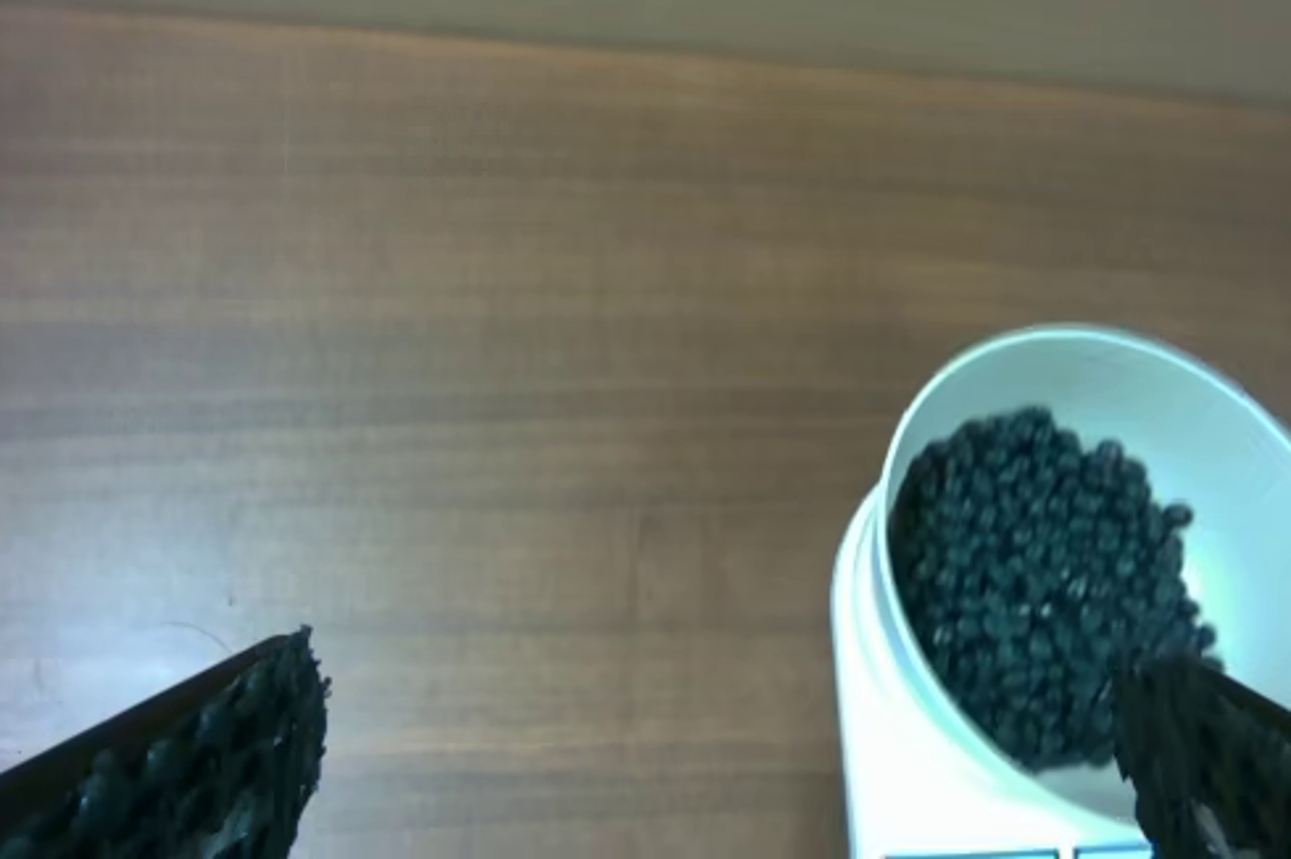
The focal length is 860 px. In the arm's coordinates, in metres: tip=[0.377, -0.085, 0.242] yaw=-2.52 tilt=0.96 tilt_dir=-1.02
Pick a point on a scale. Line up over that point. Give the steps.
Scale: at (939, 807)
Going straight down, the gripper lands at: (662, 803)
Offset right in the image ≈ 0.098 m
Offset up in the image ≈ -0.001 m
Image right, in the arm's axes = (cos(yaw), sin(yaw)) = (cos(-2.52), sin(-2.52)) = (-0.813, -0.582)
Image up, in the arm's axes = (-sin(yaw), cos(yaw)) = (0.582, -0.813)
Move = offset right × image right + offset up × image up = 0.098 × (-0.813, -0.582) + (-0.001) × (0.582, -0.813) = (-0.080, -0.056) m
New position = tip + move = (0.377, -0.085) + (-0.080, -0.056) = (0.297, -0.141) m
Distance to move = √((-0.080)² + (-0.056)²) = 0.098 m
Lined up to begin with (within 0.02 m)? 0.098 ≥ 0.02, so no
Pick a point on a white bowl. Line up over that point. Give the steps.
White bowl: at (1273, 565)
Going straight down, the gripper lands at: (662, 803)
Offset right in the image ≈ 0.217 m
Offset up in the image ≈ 0.077 m
Image right, in the arm's axes = (cos(yaw), sin(yaw)) = (cos(-2.52), sin(-2.52)) = (-0.813, -0.582)
Image up, in the arm's axes = (-sin(yaw), cos(yaw)) = (0.582, -0.813)
Move = offset right × image right + offset up × image up = 0.217 × (-0.813, -0.582) + 0.077 × (0.582, -0.813) = (-0.132, -0.189) m
New position = tip + move = (0.377, -0.085) + (-0.132, -0.189) = (0.245, -0.274) m
Distance to move = √((-0.132)² + (-0.189)²) = 0.231 m
Lined up to begin with (within 0.02 m)? 0.231 ≥ 0.02, so no
